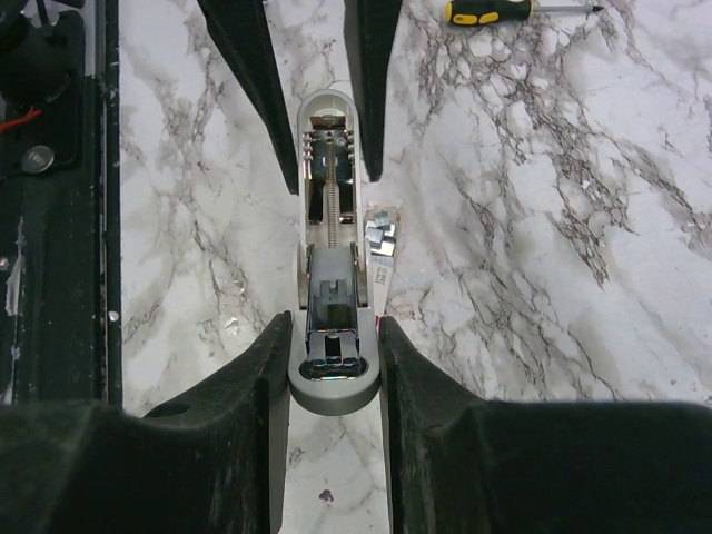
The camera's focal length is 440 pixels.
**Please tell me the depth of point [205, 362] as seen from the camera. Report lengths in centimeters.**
about 33.3 cm

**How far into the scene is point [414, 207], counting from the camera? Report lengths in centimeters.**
about 36.9 cm

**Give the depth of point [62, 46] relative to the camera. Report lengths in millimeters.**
about 447 mm

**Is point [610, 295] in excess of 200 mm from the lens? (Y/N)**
Y

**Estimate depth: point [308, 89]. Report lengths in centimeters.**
about 41.9 cm

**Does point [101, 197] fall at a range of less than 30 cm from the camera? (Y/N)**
N

